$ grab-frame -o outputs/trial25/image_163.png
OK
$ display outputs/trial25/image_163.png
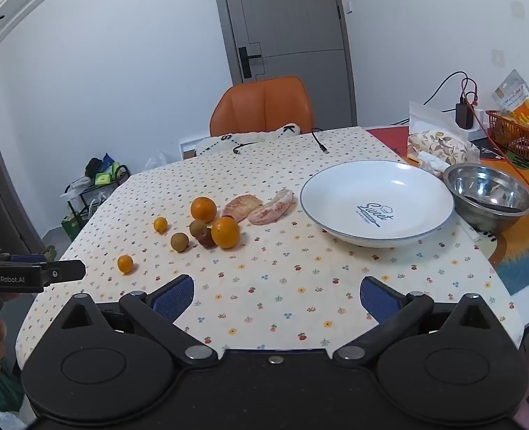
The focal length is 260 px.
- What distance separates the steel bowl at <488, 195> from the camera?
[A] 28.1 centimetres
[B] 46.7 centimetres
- A
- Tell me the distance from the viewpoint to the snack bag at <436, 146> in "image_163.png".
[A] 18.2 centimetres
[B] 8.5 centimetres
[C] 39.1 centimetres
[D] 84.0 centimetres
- C
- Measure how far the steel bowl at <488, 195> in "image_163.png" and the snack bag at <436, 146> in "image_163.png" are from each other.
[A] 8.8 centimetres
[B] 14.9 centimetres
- B
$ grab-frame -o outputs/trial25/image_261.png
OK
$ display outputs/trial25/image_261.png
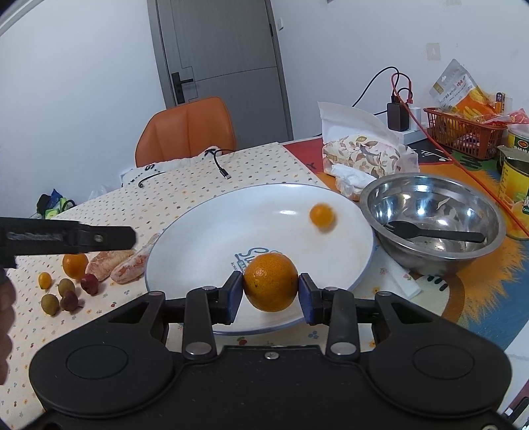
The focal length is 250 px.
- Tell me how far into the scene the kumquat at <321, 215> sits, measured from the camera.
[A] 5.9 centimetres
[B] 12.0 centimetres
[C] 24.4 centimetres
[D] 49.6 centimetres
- C
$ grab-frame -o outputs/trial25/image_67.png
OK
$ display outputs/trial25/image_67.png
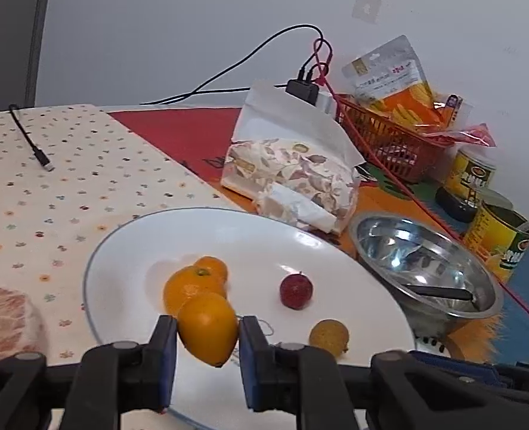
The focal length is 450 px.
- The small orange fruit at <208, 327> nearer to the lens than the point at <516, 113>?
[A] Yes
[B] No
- A
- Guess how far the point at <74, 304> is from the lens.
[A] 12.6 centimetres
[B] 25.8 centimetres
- B
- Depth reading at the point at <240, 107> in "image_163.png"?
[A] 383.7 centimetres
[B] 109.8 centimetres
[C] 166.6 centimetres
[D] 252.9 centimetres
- B
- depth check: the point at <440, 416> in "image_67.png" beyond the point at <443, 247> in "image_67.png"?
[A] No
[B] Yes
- A
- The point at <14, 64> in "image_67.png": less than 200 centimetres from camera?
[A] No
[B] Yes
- B
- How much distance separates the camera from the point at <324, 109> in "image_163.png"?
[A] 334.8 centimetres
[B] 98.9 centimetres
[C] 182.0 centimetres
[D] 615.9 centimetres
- C
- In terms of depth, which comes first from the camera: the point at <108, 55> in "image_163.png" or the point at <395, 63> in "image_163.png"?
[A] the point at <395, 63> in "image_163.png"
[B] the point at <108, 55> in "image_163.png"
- A
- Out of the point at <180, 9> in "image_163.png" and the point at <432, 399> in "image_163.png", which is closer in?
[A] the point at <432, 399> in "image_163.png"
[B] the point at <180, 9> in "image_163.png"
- A
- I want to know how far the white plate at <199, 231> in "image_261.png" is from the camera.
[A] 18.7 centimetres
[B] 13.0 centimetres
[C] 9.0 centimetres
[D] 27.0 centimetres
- D
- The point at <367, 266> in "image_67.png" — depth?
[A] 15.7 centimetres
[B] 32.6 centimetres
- B
